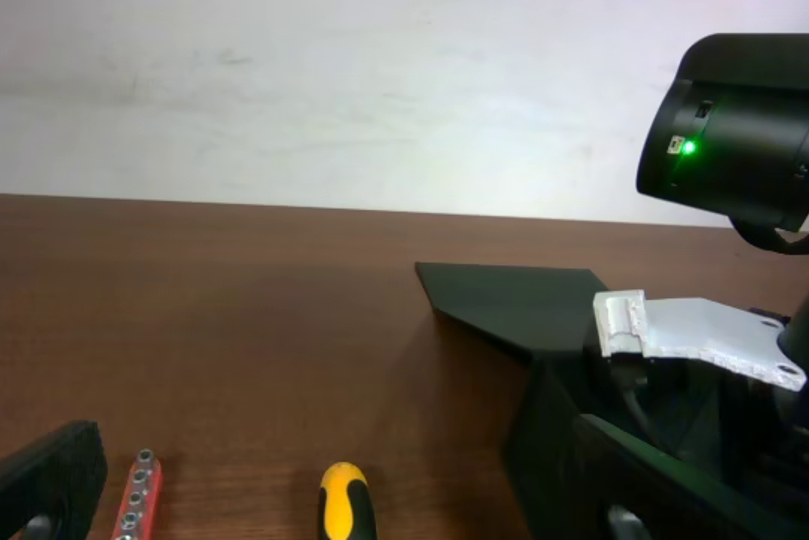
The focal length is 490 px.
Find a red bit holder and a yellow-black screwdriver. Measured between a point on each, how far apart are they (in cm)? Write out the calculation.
Red bit holder: at (144, 485), depth ~ 25.4 cm
Yellow-black screwdriver: at (346, 515), depth ~ 23.4 cm
Gap across the image ~ 10.6 cm
Depth gap = 25.4 - 23.4 = 2.0 cm
Straight-line distance = sqrt(gap across the image**2 + depth gap**2) = sqrt(10.6**2 + 2.0**2) = 10.8 cm
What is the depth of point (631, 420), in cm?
21.7
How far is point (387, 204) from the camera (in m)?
0.65
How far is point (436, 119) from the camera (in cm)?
59.5
